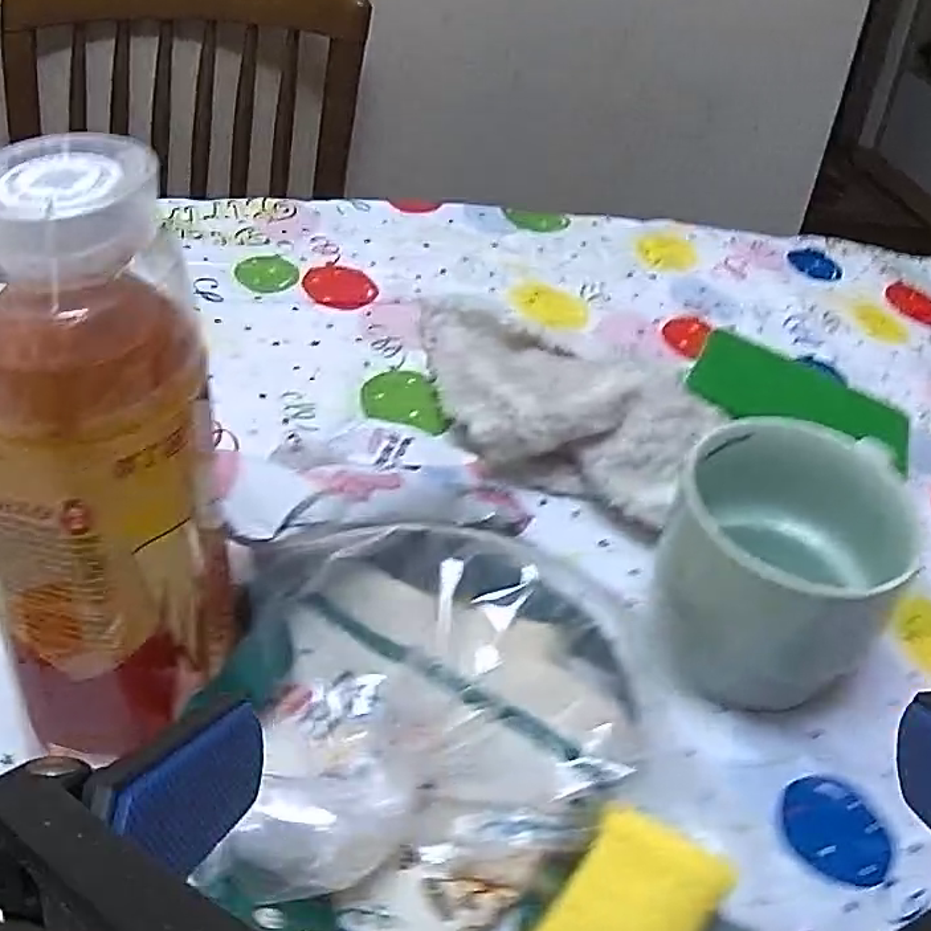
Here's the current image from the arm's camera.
Is the green mug near column 792, row 535 slimmer than 10 centimetres? Answer: Yes.
To end up at the fuzzy grey cloth near column 550, row 416, should the green mug near column 792, row 535 be nudged left or right? Answer: left
